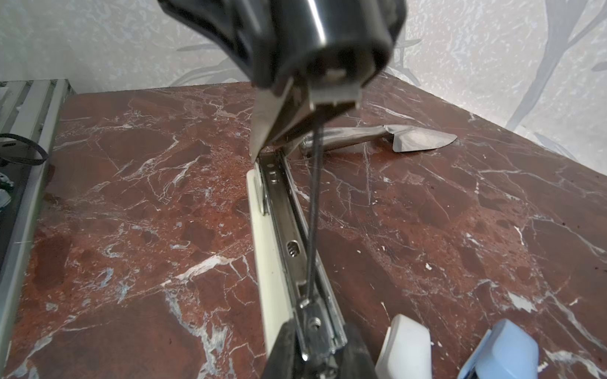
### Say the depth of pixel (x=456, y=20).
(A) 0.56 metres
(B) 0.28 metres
A

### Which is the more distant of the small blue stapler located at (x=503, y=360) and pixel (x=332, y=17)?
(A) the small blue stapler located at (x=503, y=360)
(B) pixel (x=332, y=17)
A

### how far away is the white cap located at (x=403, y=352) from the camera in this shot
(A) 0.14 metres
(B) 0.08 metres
A

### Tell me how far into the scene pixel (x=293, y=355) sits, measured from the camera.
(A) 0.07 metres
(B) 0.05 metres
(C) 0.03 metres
A

